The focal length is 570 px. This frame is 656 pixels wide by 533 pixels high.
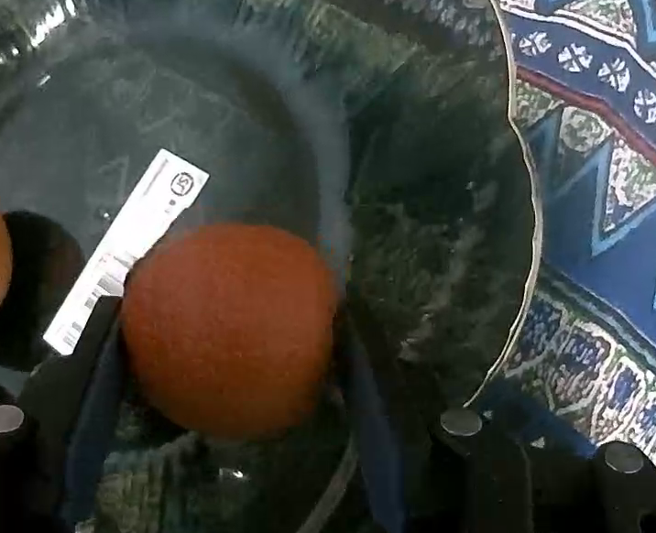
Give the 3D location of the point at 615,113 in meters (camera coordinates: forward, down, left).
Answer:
(0.149, -0.041, -0.087)

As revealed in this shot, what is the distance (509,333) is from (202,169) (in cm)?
11.0

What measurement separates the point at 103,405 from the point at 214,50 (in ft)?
0.432

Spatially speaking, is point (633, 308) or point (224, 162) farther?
point (224, 162)

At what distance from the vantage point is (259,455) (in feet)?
0.475

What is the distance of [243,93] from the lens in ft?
0.574

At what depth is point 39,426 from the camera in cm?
7.5

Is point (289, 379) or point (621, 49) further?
point (621, 49)

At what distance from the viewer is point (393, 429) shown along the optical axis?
0.277 feet

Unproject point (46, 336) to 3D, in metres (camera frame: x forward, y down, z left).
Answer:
(0.165, 0.025, 0.089)

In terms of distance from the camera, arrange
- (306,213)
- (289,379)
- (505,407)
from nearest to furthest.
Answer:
(289,379) < (505,407) < (306,213)

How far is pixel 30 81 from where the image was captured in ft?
0.612

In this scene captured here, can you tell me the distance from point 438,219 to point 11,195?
0.474ft

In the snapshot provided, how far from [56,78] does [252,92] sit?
7.9 cm

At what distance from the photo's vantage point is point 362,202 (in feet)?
0.525

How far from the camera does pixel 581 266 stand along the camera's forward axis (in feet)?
0.474

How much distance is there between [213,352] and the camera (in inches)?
3.85

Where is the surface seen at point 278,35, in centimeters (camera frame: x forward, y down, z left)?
(17.4, -7.5, 1.5)

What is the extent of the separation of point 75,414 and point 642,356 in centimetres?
14.3

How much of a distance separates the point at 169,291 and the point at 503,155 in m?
0.073

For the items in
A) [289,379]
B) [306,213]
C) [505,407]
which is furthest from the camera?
[306,213]

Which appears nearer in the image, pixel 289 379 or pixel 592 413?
pixel 289 379

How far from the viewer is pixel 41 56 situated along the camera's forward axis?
0.617 ft
